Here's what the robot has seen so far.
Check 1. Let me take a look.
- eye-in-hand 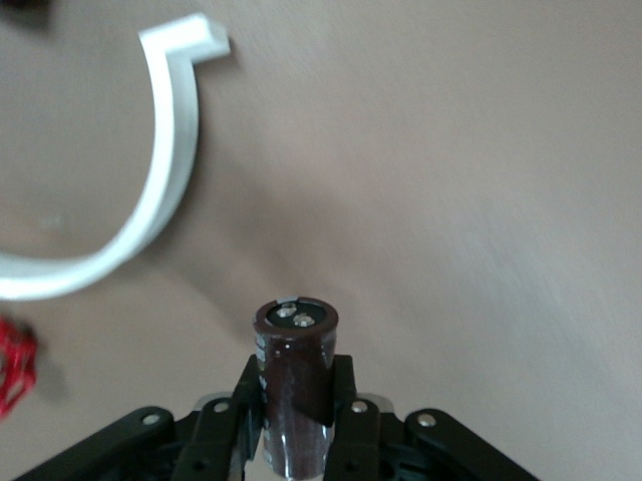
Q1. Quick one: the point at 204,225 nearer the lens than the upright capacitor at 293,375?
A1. no

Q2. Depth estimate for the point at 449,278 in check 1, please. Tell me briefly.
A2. 18.7 cm or so.

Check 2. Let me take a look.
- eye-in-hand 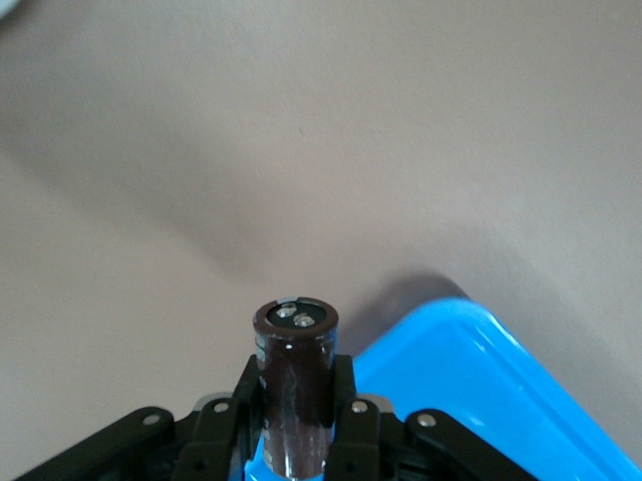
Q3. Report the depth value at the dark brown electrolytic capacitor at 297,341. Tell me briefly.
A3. 12.8 cm.

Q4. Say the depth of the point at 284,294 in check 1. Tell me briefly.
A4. About 19.2 cm.

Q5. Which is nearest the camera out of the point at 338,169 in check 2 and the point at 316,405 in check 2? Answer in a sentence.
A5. The nearer one is the point at 316,405 in check 2.

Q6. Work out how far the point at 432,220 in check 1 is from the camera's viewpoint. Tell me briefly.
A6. 17.8 cm, roughly.

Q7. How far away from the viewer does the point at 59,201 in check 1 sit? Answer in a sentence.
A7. The point at 59,201 in check 1 sits about 18.1 cm away.

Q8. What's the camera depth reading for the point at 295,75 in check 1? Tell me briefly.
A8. Around 16.2 cm.

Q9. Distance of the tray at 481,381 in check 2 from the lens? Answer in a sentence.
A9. The tray at 481,381 in check 2 sits about 28.8 cm away.

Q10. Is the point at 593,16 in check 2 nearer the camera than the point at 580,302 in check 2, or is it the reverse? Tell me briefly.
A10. the point at 593,16 in check 2

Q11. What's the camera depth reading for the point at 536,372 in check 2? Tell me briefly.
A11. Somewhere near 25.4 cm.

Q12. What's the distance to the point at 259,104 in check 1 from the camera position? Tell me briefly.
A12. Somewhere near 16.5 cm.

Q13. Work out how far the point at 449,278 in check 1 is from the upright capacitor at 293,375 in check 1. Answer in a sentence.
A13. That's roughly 9.5 cm.

